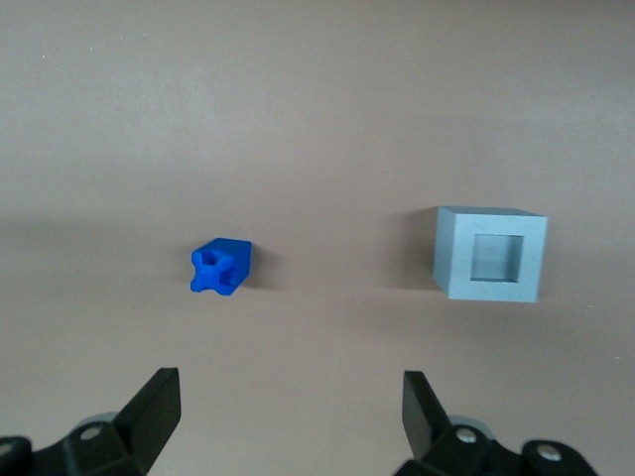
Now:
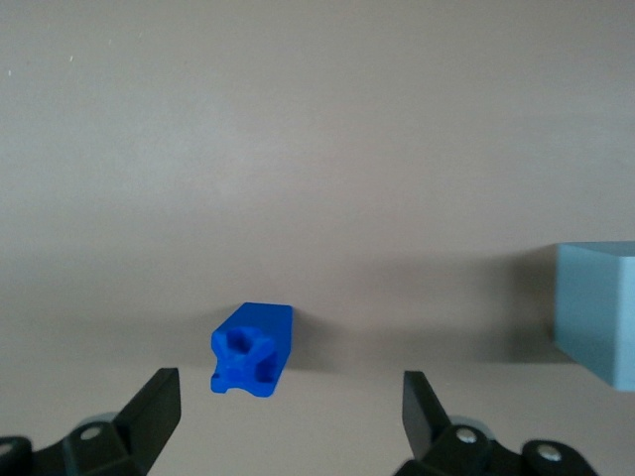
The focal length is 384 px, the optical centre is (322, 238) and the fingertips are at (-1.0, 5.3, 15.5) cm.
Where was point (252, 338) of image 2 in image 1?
[219, 255]
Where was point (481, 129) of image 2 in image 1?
[390, 121]
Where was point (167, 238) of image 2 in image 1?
[160, 189]
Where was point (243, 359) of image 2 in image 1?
[212, 268]
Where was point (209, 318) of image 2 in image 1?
[190, 248]
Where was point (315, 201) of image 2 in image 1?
[271, 166]
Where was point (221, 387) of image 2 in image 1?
[197, 287]
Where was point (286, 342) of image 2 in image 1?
[245, 266]
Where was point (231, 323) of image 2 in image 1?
[205, 248]
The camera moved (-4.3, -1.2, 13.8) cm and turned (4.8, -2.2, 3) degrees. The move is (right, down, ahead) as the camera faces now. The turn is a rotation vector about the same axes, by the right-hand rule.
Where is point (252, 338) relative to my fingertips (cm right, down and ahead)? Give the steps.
Same point in image 1: (219, 255)
Lens distortion: small
Corrected for the turn = (219, 255) rotated by (-4.8, 2.2, -3) degrees = (236, 292)
Disparity in y = 292 - 338 = -46 px
Pixels from centre = 292 - 238 = 54 px
Depth = (focal length * move down - pixels from centre * move ahead) / disparity = (384 * (-1.2) - 54 * 13.8) / (-46) = (-460.8 - 745.2) / (-46) = -1206 / (-46) = 26.2 cm
Right of the camera = (x - centre x) * depth / focal length = (252 - 322) * 26.2 / 384 = -4.8 cm
Down from the camera = (y - centre y) * depth / focal length = (338 - 238) * 26.2 / 384 = 6.8 cm
From the fingertips = (right, down, depth) - fingertips = (-4.8, 6.8, 26.2) - (-1.0, 5.3, 15.5) = (-3.8, 1.5, 10.7) cm
Would the fingertips close on that exact spot? no
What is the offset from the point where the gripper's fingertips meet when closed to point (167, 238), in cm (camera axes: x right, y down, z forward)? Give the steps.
Same point in image 1: (160, 189)
Lens distortion: small, but there's too little parallax to triangulate reliably
Depth: about 34.4 cm
Right of the camera = (x - centre x) * depth / focal length = (167 - 322) * 34.4 / 384 = -13.9 cm
Down from the camera = (y - centre y) * depth / focal length = (238 - 238) * 34.4 / 384 = 0.0 cm
From the fingertips = (right, down, depth) - fingertips = (-13.9, 0.0, 34.4) - (-1.0, 5.3, 15.5) = (-12.9, -5.3, 18.9) cm
Would the fingertips close on that exact spot? no
